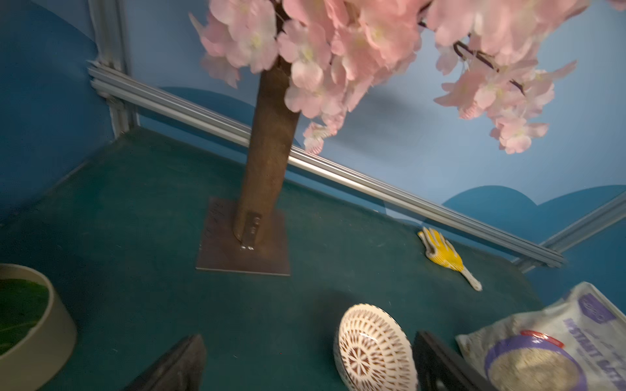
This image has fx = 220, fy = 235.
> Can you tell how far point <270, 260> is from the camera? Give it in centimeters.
35.1 cm
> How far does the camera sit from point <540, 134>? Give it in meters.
0.226 m
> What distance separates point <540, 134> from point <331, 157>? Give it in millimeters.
348 mm
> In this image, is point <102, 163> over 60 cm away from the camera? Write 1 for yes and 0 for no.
0
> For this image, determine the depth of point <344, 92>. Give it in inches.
6.4 in
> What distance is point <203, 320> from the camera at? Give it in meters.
0.264 m
